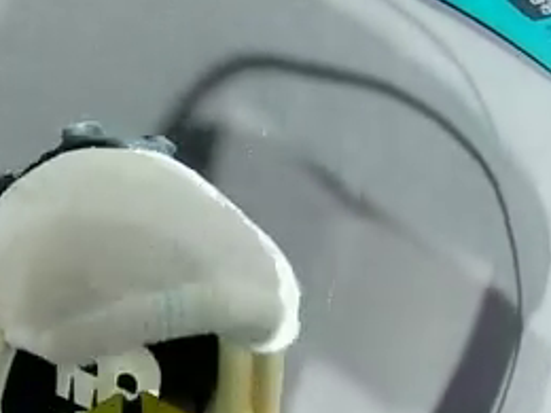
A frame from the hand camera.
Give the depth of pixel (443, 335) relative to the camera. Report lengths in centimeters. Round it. approx. 28 cm
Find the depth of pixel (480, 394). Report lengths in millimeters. approx. 325 mm
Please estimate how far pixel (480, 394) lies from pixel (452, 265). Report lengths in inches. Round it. approx. 5 in
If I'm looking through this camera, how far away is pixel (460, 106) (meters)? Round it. approx. 0.30 m
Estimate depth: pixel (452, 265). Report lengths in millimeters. approx. 287 mm
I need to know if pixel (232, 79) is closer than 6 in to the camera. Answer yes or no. no
